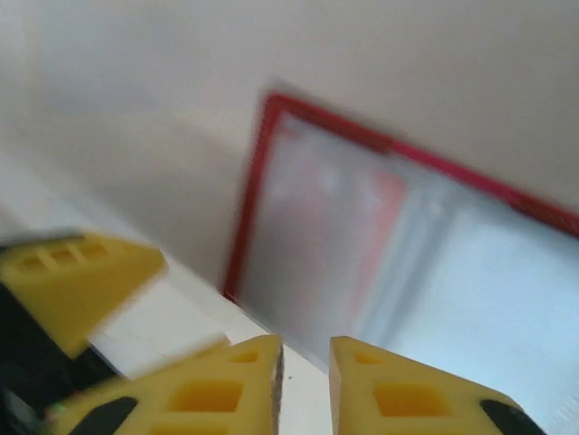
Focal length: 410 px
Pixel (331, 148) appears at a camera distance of 16 cm.
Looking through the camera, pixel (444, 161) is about 13 cm away.
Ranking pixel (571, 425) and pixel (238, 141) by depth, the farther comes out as pixel (238, 141).
